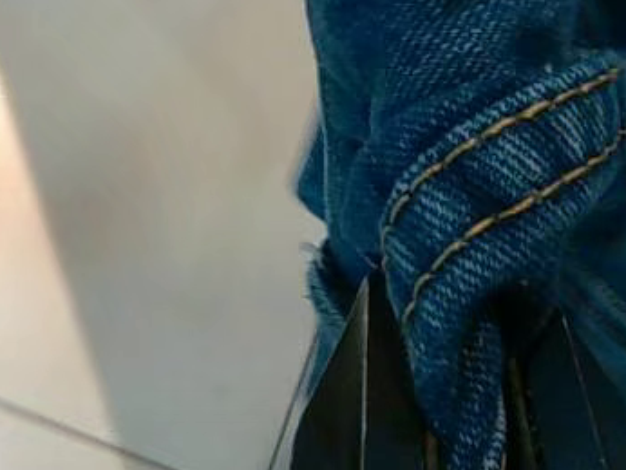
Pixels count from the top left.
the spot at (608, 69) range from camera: 0.075 meters
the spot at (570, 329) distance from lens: 0.080 meters
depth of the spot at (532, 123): 0.075 meters
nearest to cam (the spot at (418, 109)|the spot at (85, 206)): the spot at (418, 109)
